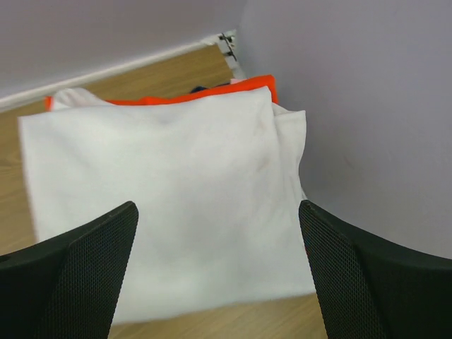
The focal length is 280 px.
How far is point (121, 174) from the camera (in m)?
0.231
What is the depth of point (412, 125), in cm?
23.6
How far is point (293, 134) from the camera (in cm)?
27.5
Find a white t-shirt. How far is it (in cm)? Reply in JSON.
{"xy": [163, 198], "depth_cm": 23.6}
